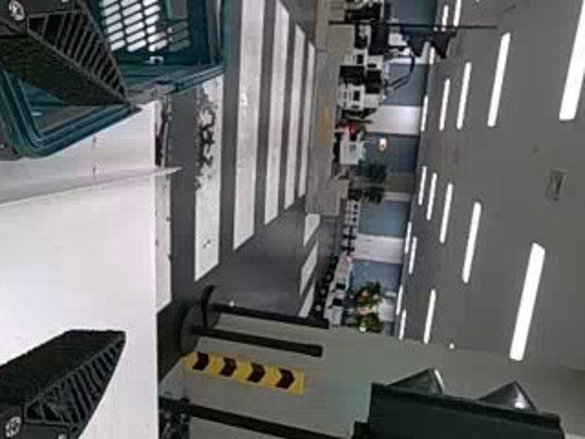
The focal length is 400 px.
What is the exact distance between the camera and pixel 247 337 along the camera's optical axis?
2472mm

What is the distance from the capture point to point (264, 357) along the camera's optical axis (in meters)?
2.63

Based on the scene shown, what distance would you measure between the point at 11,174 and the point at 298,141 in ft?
17.28

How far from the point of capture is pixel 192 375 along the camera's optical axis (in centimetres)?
260.4

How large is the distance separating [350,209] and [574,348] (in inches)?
426.51

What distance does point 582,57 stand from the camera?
3.42 m

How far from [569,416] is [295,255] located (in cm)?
425.8

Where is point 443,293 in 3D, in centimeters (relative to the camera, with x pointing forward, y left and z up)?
(782.0, -291.6, -143.9)

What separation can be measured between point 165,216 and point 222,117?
95.8cm

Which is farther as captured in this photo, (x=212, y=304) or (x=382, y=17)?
(x=382, y=17)

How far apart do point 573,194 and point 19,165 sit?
393.6 cm

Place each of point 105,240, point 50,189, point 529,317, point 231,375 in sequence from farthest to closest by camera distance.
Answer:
1. point 529,317
2. point 231,375
3. point 105,240
4. point 50,189

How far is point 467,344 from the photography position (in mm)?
5803

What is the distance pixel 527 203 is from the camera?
425.0cm

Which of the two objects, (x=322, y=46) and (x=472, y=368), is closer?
(x=472, y=368)

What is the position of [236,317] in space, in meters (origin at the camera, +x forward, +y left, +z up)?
(3.218, 0.457, -0.798)

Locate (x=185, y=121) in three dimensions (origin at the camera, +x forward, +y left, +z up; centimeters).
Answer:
(224.7, 61.5, 56.3)

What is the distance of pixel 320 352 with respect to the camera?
2.38 m

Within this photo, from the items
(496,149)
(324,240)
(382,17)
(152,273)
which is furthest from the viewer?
(324,240)

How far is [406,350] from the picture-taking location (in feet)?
9.54

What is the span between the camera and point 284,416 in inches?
98.62

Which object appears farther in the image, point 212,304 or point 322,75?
point 322,75

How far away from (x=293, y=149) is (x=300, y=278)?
2728mm
